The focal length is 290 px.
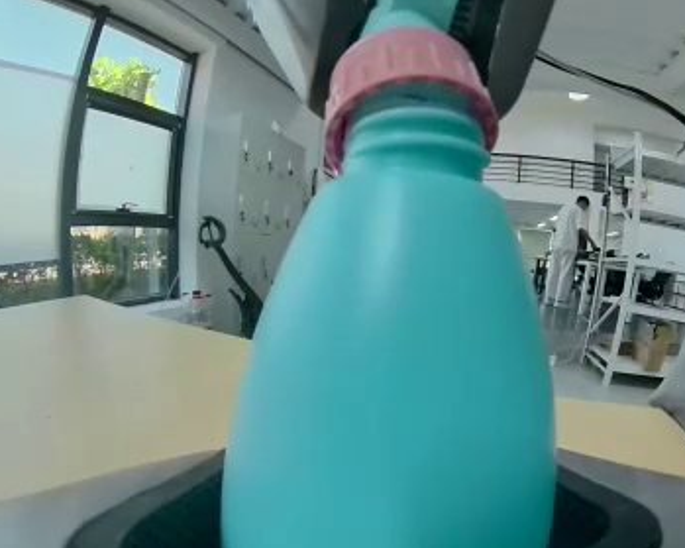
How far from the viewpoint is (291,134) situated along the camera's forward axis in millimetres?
3523

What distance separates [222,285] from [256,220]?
0.606m

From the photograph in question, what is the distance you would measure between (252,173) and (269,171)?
232 millimetres

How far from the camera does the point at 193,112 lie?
8.026 ft

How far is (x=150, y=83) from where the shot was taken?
7.047 ft

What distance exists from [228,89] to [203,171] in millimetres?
898

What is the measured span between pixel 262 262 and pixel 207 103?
4.944 feet

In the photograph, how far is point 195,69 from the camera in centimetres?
243.9

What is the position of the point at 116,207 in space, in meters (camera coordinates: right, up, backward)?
(-1.773, 0.556, -2.065)

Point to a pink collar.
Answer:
(409, 59)

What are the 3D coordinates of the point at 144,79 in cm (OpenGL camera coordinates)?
(-168.6, 166.6, -209.2)

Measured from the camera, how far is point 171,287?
2616 millimetres

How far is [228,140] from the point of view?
88.77 inches

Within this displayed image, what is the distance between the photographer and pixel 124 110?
6.479 feet

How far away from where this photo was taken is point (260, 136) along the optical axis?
239.1cm
